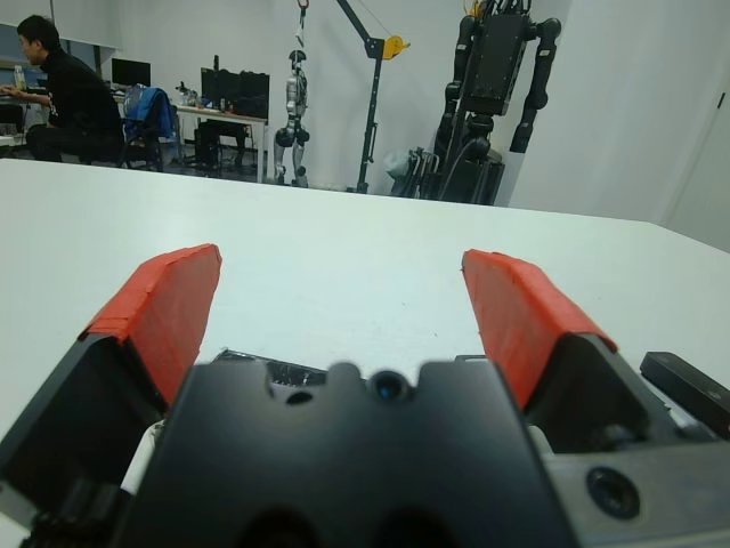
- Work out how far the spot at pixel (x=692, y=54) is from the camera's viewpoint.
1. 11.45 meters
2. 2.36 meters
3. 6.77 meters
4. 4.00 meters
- 2
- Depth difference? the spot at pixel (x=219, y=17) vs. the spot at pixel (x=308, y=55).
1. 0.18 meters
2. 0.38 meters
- 2
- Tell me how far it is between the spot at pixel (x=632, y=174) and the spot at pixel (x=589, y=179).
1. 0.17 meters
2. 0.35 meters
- 2
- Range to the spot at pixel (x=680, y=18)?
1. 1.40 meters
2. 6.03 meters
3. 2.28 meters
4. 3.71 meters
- 3
